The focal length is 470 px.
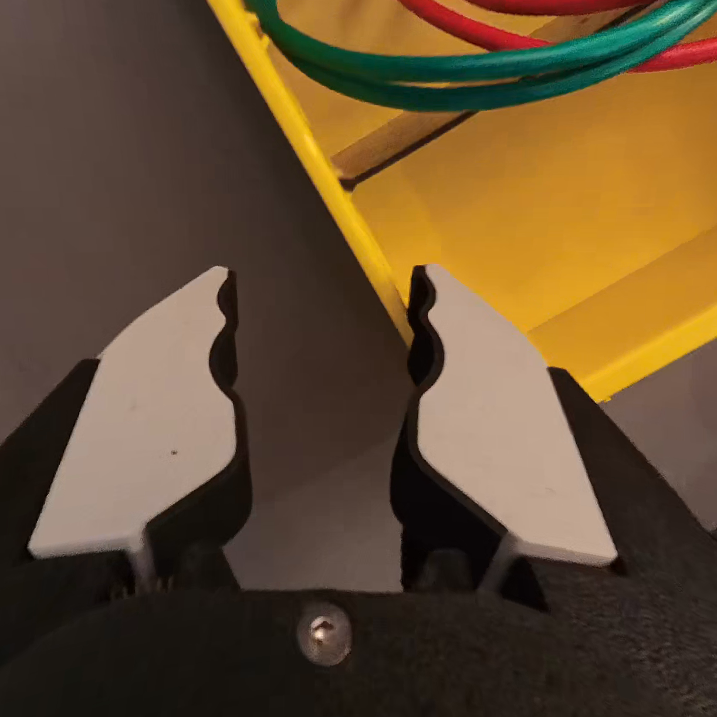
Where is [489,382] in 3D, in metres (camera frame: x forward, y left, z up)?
(0.091, -0.024, -0.003)

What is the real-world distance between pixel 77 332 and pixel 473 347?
0.196 meters

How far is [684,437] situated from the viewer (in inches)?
12.44

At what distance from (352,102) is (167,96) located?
0.255ft

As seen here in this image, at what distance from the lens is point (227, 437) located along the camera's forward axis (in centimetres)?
7.7

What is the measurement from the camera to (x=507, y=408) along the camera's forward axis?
3.38 inches

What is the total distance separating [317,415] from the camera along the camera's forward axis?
0.261 metres

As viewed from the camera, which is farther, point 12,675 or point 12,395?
point 12,395

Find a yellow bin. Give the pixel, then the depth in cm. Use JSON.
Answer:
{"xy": [621, 226], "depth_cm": 24.2}

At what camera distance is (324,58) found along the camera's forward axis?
0.113 metres

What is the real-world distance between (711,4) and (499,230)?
0.410 ft

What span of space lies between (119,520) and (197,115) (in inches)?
6.94

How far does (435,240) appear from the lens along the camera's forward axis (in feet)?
0.748

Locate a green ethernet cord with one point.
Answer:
(468, 71)

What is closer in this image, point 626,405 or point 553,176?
point 553,176

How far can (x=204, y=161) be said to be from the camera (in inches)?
7.57

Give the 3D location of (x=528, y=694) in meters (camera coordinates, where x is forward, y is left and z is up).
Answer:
(0.051, -0.016, -0.031)

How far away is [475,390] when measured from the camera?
0.292 ft
